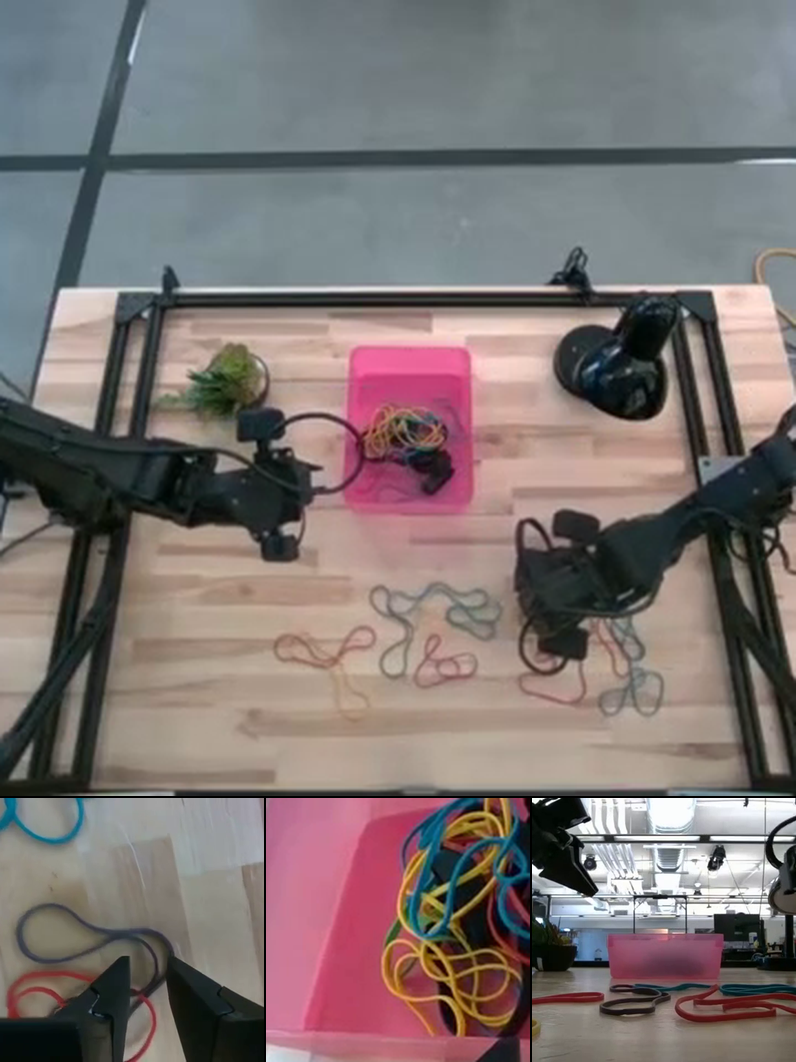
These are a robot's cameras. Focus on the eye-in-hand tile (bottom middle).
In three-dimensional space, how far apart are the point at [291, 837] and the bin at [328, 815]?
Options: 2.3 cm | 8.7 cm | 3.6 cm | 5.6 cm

3.6 cm

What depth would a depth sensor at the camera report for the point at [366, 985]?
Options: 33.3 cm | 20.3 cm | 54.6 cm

33.3 cm

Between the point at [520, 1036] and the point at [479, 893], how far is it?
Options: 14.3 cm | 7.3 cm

7.3 cm

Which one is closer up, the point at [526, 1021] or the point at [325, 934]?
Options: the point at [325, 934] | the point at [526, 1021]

the point at [526, 1021]

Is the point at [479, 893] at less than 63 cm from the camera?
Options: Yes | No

Yes

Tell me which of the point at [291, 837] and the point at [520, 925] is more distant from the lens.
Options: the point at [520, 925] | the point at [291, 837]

the point at [291, 837]

